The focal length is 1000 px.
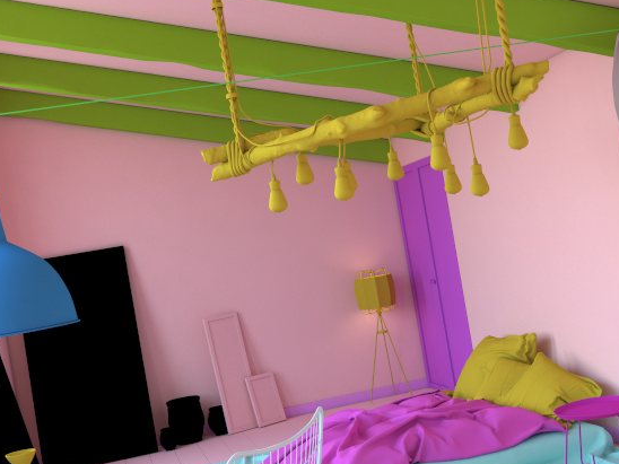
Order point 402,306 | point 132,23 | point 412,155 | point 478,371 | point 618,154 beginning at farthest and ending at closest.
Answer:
point 402,306 → point 412,155 → point 478,371 → point 132,23 → point 618,154

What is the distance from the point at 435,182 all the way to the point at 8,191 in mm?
4516

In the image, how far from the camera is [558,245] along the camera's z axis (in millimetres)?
7802

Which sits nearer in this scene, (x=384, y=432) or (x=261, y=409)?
(x=384, y=432)

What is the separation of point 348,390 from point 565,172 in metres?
4.81

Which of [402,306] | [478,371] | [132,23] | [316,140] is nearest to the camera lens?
[316,140]

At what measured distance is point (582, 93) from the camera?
23.1 feet

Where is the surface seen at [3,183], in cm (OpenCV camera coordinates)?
(-322, -51, 1082)

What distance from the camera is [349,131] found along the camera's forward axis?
497cm

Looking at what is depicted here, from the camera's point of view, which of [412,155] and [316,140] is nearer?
[316,140]

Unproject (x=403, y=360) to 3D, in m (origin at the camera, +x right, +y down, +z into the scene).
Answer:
(1.10, 1.50, 11.63)

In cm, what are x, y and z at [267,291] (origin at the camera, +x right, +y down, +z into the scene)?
(-47, 67, 1134)

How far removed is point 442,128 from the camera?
5631mm

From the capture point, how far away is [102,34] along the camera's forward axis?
24.5 feet

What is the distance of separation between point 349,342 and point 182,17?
5.22 m

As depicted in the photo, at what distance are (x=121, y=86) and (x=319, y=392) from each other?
13.8 feet

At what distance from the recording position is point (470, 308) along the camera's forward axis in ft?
32.6

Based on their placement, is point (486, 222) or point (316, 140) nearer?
point (316, 140)

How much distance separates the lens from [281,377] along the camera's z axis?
11316 mm

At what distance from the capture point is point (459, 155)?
9.57 metres

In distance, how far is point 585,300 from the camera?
7.51 metres

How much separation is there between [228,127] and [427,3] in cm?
558

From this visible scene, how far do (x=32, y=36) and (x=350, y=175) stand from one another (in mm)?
2952
